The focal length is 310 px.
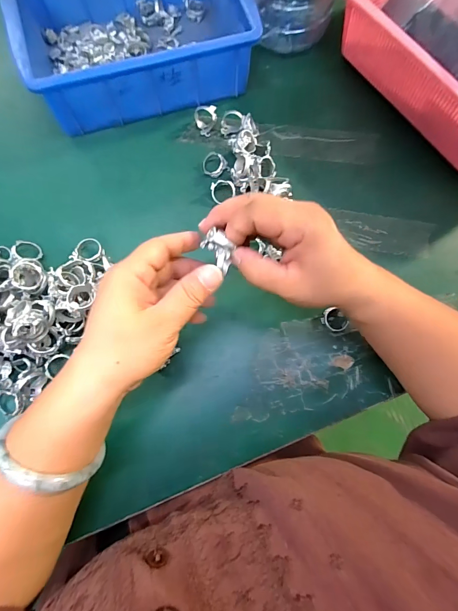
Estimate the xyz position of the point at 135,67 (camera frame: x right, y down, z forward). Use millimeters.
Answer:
(-94, -239, 310)

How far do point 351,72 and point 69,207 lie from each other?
1.257 feet

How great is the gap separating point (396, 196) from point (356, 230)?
0.064 m

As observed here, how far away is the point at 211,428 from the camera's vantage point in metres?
0.287

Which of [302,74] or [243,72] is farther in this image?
[302,74]

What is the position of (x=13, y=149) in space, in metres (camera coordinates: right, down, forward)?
(-0.251, -0.181, 0.358)

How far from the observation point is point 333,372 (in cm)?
29.8

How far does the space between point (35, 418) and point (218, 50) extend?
1.230 ft

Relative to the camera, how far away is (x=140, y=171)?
1.169 ft

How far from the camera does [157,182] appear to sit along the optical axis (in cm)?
35.5

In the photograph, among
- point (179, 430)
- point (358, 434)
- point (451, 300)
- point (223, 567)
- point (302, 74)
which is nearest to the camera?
point (223, 567)

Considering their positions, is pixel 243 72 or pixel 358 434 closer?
pixel 243 72

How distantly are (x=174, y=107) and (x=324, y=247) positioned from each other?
0.923 feet

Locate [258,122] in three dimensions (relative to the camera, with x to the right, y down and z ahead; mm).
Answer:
(36, -218, 368)

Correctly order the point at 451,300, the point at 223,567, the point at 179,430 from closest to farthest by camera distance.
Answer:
the point at 223,567 < the point at 179,430 < the point at 451,300

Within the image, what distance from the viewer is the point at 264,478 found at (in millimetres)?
226

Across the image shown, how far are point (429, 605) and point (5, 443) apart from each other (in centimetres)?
24.1

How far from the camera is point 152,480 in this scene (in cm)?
27.6

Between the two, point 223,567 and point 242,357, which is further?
point 242,357

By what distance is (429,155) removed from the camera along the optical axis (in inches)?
14.12

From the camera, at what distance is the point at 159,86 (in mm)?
335

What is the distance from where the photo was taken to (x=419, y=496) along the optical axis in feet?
0.650

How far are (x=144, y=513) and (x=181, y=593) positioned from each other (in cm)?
12.1
